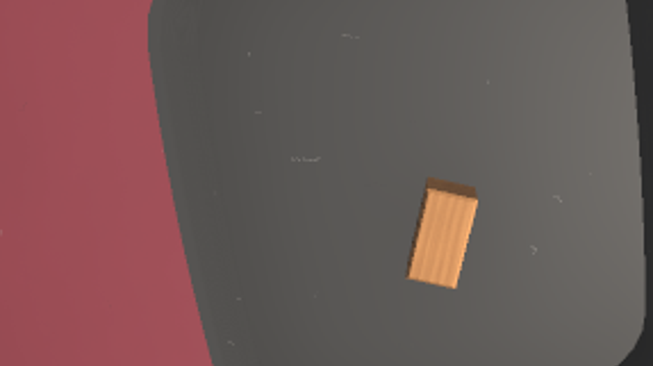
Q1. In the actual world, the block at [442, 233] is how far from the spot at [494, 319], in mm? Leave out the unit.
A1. 61

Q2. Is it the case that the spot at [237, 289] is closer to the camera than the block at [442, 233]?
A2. Nope.

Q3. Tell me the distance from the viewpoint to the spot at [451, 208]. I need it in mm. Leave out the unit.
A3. 244

